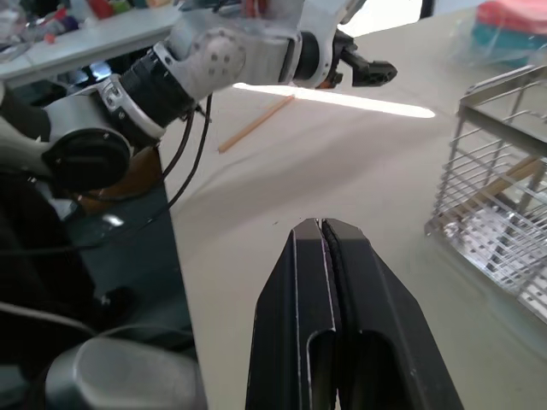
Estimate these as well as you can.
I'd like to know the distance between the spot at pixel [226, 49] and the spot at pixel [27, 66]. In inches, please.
38.4 inches

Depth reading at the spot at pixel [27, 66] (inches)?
37.3 inches

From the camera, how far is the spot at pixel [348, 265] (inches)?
2.7 inches

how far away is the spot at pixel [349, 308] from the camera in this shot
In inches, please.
2.4 inches

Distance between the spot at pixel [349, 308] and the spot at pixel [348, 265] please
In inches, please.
0.4 inches

